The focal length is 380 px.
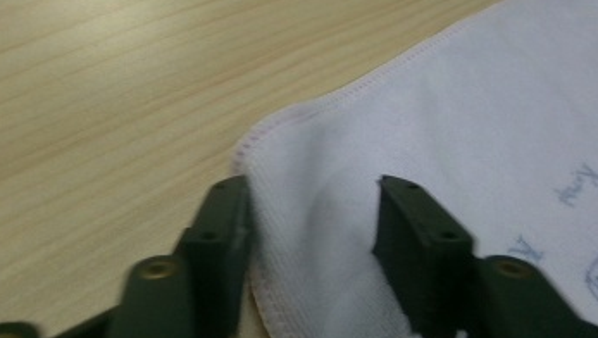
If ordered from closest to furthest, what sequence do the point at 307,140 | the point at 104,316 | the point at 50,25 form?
the point at 104,316
the point at 307,140
the point at 50,25

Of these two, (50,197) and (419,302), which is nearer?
(419,302)

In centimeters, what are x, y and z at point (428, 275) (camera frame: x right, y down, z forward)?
(2.4, 2.0, 7.0)

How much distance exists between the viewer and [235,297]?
2.89 inches

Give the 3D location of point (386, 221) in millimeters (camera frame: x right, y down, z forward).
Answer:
(20, 12, 89)

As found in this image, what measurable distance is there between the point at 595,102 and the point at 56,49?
0.23 metres

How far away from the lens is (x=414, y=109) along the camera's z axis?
0.14 metres

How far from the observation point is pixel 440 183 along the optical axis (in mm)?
126

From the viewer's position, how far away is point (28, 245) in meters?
0.10

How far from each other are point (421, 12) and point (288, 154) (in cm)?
12.7

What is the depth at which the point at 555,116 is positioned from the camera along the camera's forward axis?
0.17m

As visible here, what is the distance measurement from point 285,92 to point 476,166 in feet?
0.25

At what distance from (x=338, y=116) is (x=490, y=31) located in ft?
0.38

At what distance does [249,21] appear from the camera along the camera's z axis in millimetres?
160

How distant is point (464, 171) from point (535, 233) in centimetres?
3.0

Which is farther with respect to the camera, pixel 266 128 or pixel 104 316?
pixel 266 128

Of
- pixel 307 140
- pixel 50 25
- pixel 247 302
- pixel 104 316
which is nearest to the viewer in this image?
pixel 104 316

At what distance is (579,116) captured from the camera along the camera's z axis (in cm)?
17.5

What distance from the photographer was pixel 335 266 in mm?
95

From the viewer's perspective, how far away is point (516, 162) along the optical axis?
14.6cm

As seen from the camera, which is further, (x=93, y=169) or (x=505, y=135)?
(x=505, y=135)

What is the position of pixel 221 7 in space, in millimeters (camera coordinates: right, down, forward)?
(-33, -69, 161)

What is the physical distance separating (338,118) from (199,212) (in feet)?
0.21
